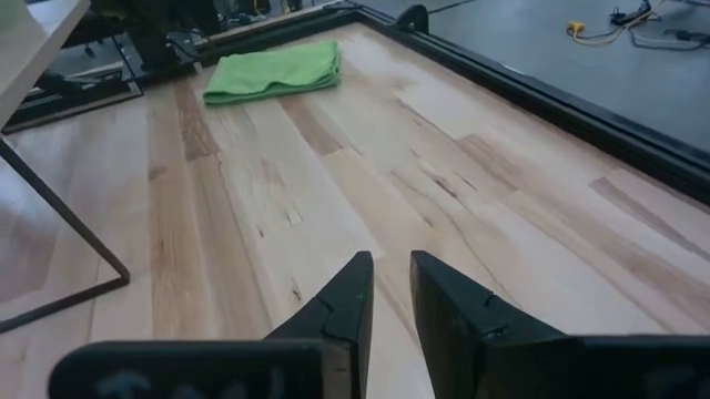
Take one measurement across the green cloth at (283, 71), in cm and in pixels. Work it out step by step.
Physical size ≈ 19.0 cm
Edge pixels: (210, 82), (338, 63)
Size in the image = √((338 - 210)² + (82 - 63)²) = 129 px
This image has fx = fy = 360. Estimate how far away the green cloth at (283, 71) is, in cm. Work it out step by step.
Distance = focal length × physical size / size in the image = 360 × 19.0 / 129 = 53.0 cm
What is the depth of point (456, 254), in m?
0.268
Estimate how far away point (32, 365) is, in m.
0.248
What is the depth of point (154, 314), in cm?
26.6
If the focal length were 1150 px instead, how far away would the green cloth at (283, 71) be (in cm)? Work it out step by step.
Distance = focal length × physical size / size in the image = 1150 × 19.0 / 129 = 169.4 cm
